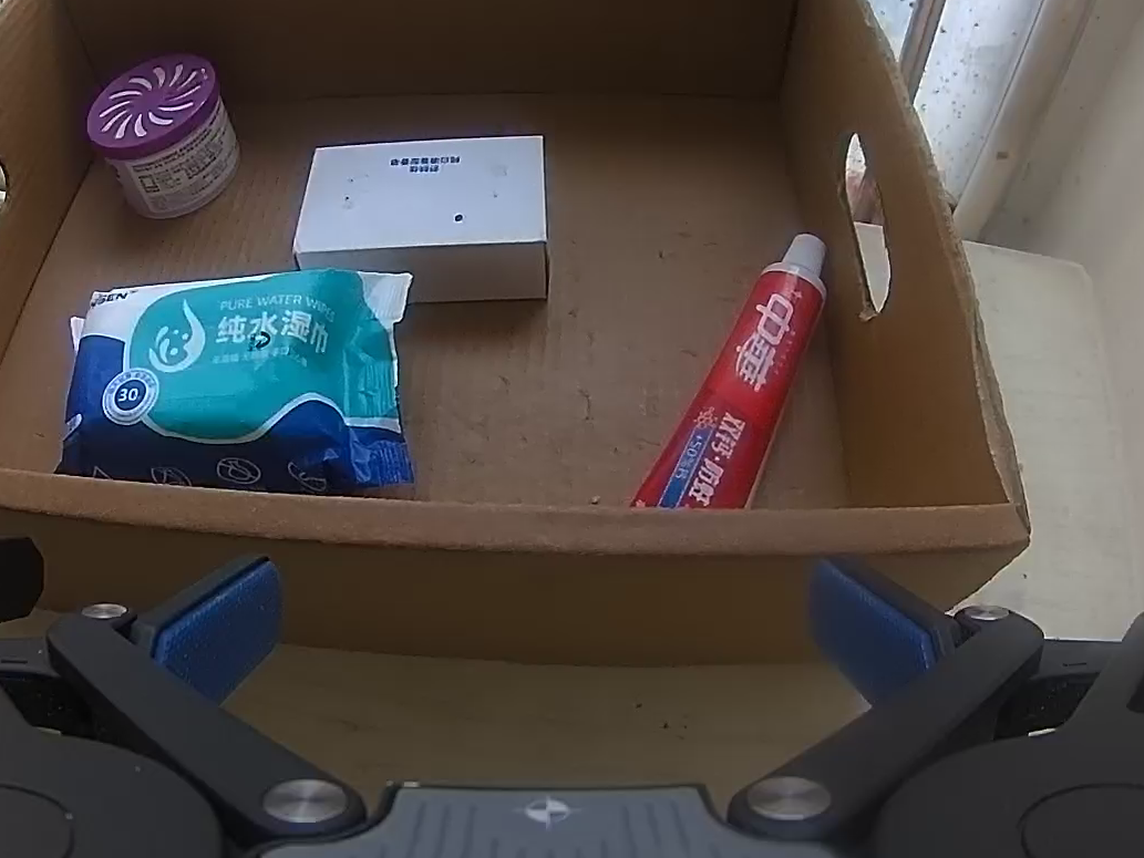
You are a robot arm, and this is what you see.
[request] If the red toothpaste tube at [744, 385] should be pushed toward the purple-lidded jar at [165, 150], do the fingers go on its left or right side in the camera image?
[reply] right
[request] Suppose the picture is shown in a mirror. Does the red toothpaste tube at [744, 385] then appear on the left?
[reply] yes
